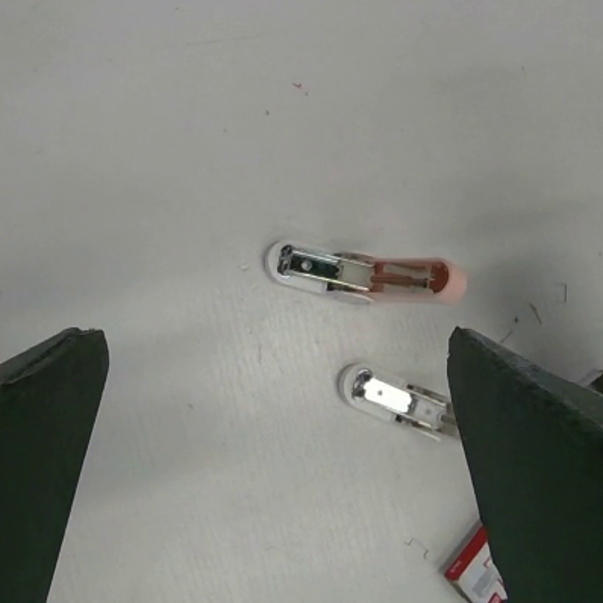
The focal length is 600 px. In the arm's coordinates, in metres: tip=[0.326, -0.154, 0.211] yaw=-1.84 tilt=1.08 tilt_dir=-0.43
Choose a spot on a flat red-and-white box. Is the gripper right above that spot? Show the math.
Flat red-and-white box: at (476, 579)
Where the gripper would land: (179, 356)
Offset right in the image ≈ 0.174 m
Offset up in the image ≈ -0.126 m
Image right, in the arm's axes = (cos(yaw), sin(yaw)) = (cos(-1.84), sin(-1.84)) = (-0.266, -0.964)
Image up, in the arm's axes = (-sin(yaw), cos(yaw)) = (0.964, -0.266)
Move = offset right × image right + offset up × image up = 0.174 × (-0.266, -0.964) + (-0.126) × (0.964, -0.266) = (-0.168, -0.134) m
Target = tip + move = (0.326, -0.154) + (-0.168, -0.134) = (0.158, -0.288) m
Distance to move = √((-0.168)² + (-0.134)²) = 0.215 m
Lined up (within 0.02 m)? 0.215 ≥ 0.02, so no
